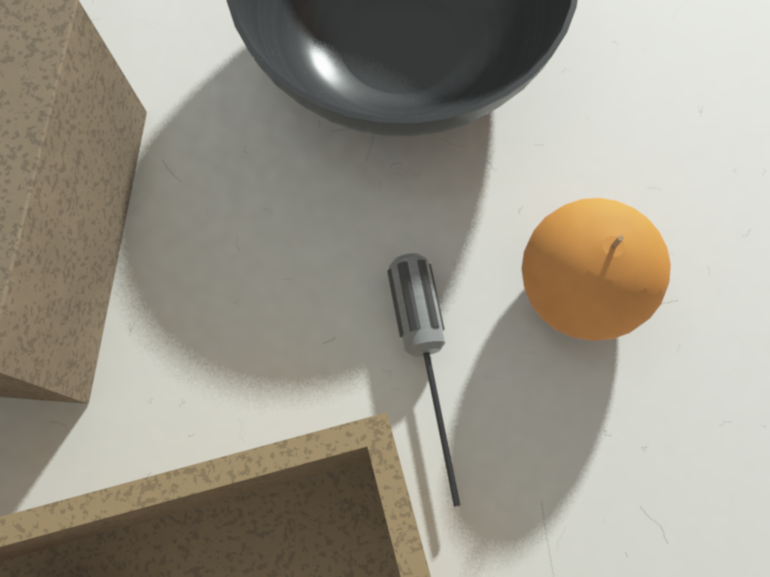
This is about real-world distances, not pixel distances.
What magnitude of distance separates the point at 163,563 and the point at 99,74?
0.760 ft

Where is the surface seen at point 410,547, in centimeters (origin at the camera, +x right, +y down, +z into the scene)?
(0.9, 9.6, 26.4)

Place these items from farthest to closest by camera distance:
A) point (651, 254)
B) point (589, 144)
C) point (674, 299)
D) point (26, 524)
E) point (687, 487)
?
1. point (589, 144)
2. point (674, 299)
3. point (687, 487)
4. point (651, 254)
5. point (26, 524)

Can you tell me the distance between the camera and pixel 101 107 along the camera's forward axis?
1.133ft

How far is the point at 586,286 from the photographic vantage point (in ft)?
1.02

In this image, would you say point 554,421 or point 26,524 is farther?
point 554,421

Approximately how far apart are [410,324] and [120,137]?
178mm

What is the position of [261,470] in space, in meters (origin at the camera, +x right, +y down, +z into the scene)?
(-0.047, 0.069, 0.273)

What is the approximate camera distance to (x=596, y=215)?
0.32m

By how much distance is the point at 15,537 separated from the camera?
0.873ft

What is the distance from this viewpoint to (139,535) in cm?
33.4

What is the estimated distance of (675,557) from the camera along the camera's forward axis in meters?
0.33

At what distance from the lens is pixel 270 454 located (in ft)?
0.90

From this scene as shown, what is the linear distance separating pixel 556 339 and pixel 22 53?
27.9 centimetres

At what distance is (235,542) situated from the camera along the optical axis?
0.33 m

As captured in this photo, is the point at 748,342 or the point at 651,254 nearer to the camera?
the point at 651,254

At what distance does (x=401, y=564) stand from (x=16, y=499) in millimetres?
199

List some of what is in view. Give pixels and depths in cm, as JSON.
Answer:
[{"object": "screwdriver", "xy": [421, 330], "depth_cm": 34.4}]
